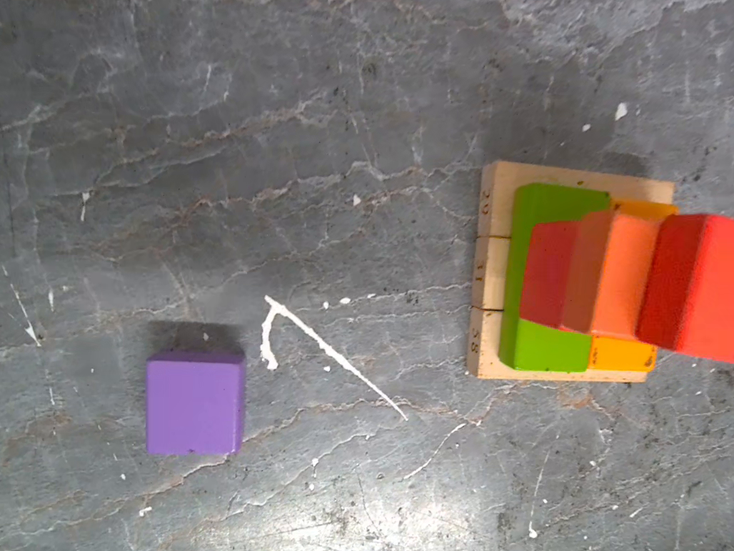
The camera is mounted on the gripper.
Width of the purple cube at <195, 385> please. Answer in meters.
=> 0.030 meters
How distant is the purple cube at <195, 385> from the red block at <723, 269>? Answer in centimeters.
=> 15.5 centimeters
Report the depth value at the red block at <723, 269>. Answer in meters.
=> 0.110 meters
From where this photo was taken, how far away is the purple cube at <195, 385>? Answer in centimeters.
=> 15.9 centimeters
